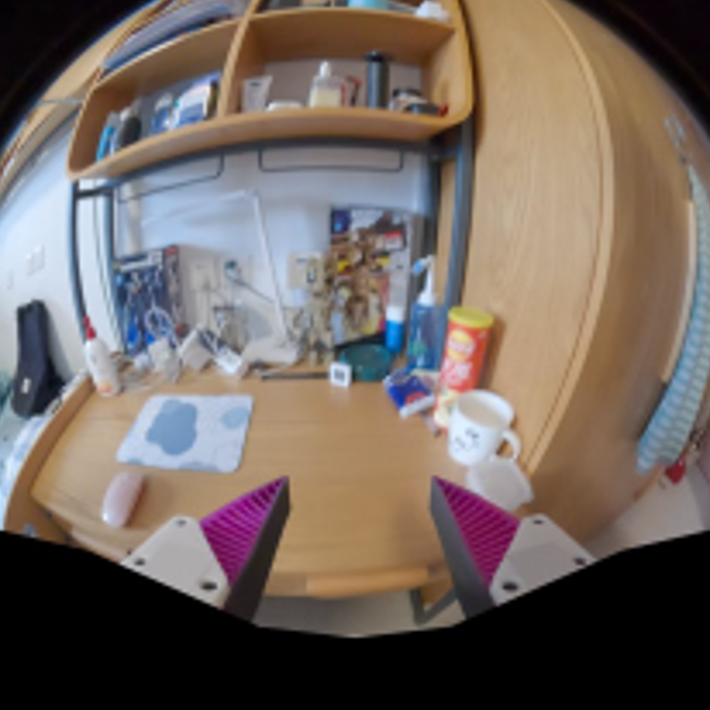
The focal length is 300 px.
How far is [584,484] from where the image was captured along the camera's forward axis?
0.448m

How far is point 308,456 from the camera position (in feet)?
1.510

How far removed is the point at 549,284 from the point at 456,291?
298mm

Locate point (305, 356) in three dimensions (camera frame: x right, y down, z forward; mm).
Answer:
(-128, 4, 766)

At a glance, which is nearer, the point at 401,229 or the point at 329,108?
the point at 329,108

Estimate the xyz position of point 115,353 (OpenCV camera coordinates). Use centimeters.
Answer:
(-77.5, -1.3, 74.2)

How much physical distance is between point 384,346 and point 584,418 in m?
0.571

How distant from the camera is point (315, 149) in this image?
689 millimetres

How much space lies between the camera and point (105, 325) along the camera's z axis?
760 mm

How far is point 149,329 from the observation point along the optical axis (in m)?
0.745

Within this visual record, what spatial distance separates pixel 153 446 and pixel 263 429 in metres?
0.216

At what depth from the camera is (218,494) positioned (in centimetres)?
37.4

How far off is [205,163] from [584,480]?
1228 mm

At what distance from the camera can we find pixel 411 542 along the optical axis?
1.066 feet

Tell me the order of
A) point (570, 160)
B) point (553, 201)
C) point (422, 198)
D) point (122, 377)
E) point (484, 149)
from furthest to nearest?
point (422, 198)
point (122, 377)
point (484, 149)
point (553, 201)
point (570, 160)

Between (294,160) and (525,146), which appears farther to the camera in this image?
(294,160)

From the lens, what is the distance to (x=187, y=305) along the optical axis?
811 mm

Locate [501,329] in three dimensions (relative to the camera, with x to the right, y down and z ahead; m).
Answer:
(0.281, -0.051, 0.531)

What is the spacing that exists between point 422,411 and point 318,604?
0.902 metres

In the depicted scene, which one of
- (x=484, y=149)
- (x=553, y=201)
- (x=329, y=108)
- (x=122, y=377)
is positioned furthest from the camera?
(x=122, y=377)

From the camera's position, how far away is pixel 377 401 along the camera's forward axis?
60.2cm

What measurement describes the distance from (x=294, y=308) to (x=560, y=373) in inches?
27.09

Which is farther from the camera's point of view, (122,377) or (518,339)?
(122,377)
